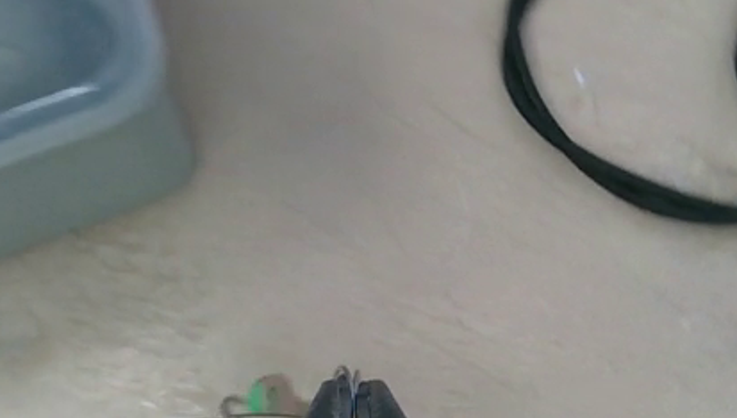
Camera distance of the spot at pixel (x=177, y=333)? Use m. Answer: 0.316 m
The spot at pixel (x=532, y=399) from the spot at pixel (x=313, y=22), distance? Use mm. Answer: 190 mm
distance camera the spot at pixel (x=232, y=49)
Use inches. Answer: 13.9 in
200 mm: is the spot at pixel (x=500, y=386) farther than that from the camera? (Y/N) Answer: Y
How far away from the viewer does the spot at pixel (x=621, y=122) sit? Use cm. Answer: 33.5 cm
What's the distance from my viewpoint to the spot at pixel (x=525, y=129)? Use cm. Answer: 33.6 cm
